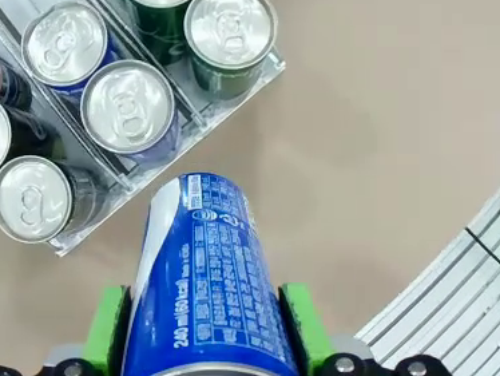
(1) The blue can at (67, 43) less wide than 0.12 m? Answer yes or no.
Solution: Yes.
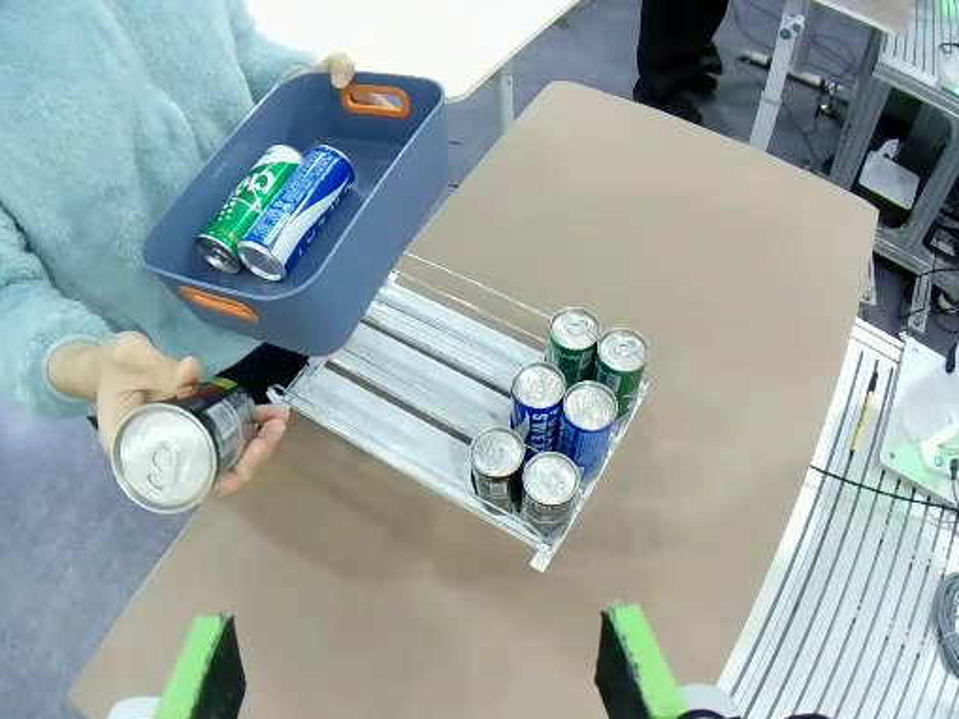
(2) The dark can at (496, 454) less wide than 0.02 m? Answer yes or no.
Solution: No.
